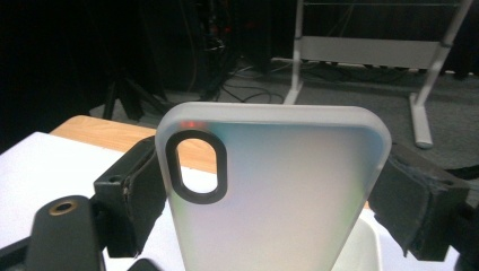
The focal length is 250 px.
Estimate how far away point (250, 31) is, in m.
1.741
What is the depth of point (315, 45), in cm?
148.0
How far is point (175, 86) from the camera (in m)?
1.632
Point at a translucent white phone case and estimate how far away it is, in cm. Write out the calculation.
Location: (271, 191)
Edge pixels: (165, 186), (373, 186)
Size in pixels = 373 − 165 = 208 px
Physical size ≈ 6.4 cm
Depth = focal length × physical size / size in pixels = 250 × 6.4 / 208 = 7.7 cm
